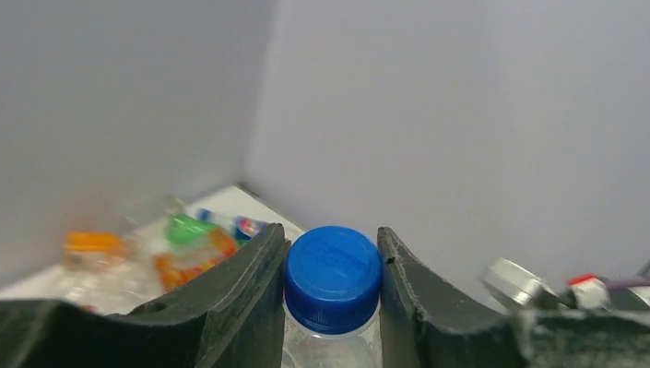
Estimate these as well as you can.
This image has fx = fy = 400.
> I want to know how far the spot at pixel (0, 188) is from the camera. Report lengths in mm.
Around 593 mm.
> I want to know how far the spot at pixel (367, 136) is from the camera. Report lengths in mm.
Around 872 mm.
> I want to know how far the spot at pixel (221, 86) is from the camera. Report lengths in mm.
Around 860 mm.
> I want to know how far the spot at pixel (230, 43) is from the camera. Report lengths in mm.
Around 820 mm.
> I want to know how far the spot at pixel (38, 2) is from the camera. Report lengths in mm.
Around 518 mm.
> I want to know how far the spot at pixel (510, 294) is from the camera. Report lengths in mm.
Around 282 mm.
